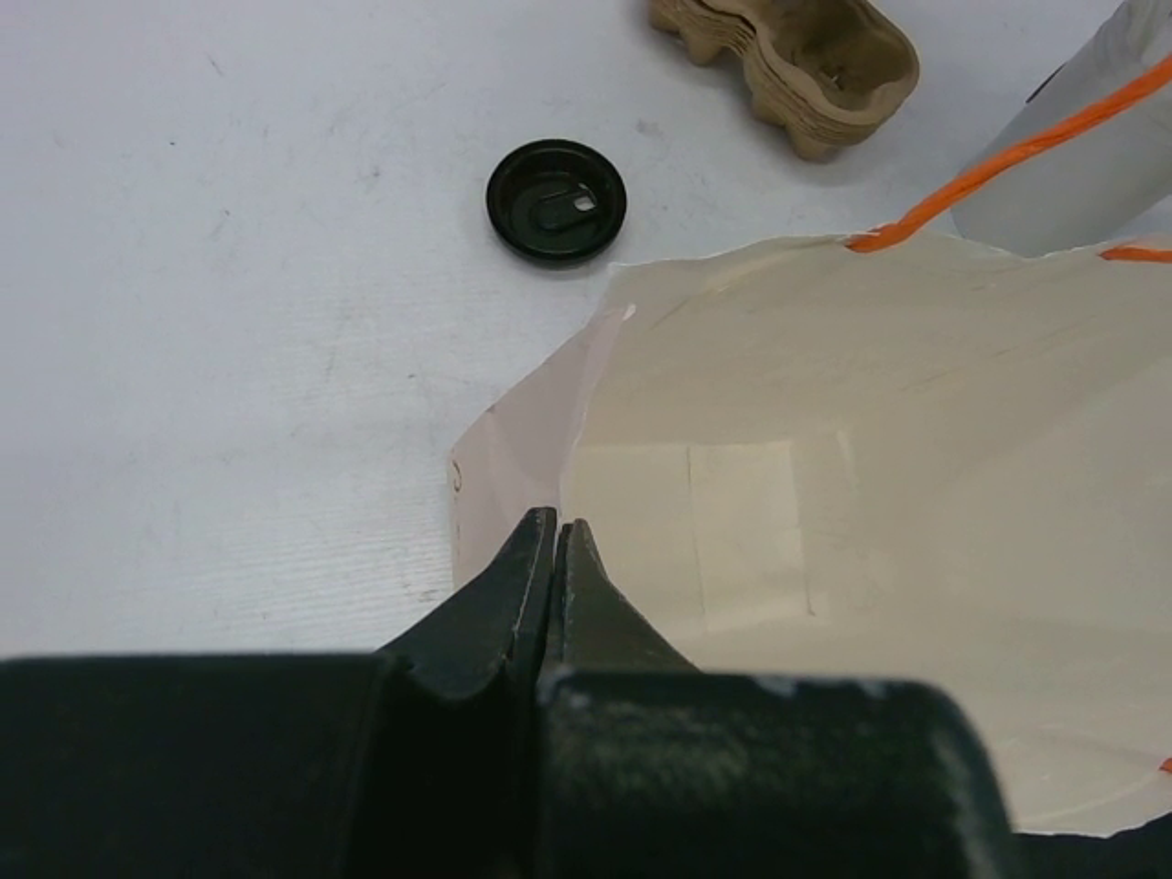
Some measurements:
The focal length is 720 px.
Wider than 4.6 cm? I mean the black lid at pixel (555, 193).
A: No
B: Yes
B
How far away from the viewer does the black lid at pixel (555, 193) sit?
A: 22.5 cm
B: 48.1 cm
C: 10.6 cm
B
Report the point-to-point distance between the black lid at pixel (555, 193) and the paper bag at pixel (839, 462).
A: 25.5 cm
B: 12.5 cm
A
